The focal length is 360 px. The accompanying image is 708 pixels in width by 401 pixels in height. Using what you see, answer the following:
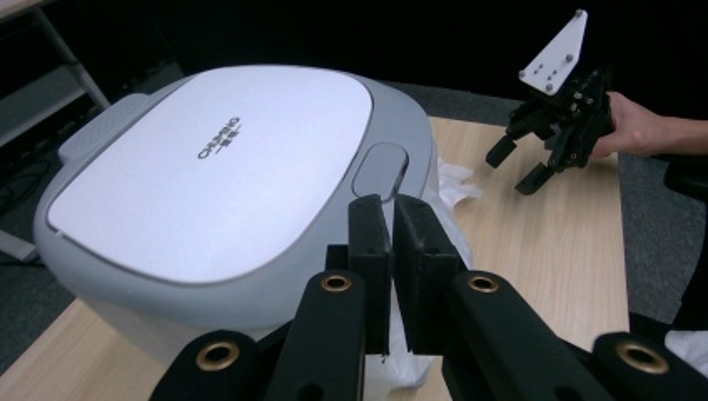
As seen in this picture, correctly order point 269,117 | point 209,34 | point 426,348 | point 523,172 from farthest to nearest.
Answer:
1. point 209,34
2. point 523,172
3. point 269,117
4. point 426,348

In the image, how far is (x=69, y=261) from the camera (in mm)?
162

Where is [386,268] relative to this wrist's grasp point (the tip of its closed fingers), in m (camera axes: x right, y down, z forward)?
(-0.003, 0.007, -0.036)

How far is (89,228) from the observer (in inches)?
6.71

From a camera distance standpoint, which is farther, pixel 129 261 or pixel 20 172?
pixel 20 172

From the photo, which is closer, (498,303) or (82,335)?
(498,303)

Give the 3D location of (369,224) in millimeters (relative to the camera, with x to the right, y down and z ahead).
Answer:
(4, 6, 90)

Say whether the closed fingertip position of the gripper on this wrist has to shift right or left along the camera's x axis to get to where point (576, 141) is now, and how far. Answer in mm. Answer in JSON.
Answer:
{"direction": "right", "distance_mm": 226}

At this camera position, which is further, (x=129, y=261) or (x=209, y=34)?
(x=209, y=34)

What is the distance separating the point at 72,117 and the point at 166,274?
242.1cm

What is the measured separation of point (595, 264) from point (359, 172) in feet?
1.158

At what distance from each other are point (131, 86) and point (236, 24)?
4.295 ft

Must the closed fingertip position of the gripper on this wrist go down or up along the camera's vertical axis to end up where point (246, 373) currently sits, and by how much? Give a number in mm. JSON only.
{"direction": "down", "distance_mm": 18}

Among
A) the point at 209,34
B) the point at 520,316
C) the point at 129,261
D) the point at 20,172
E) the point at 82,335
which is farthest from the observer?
the point at 20,172

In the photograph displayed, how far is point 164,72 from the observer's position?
7.676ft

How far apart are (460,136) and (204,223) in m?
0.479

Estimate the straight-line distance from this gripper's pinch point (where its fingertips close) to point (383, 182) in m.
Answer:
0.064

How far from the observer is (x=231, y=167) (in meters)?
0.189

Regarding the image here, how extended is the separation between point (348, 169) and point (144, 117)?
0.148 m

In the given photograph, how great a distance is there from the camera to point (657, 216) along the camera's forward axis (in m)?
1.173

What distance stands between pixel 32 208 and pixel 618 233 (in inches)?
84.22

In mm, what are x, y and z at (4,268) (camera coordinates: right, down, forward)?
(-1367, 263, 1408)

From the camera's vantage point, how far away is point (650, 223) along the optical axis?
116.2cm

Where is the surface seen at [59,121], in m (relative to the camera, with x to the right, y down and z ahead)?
(-1.591, -0.430, 1.939)

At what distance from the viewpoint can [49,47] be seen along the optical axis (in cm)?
172.9

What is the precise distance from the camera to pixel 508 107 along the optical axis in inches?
57.08

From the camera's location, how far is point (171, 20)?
4.698 feet
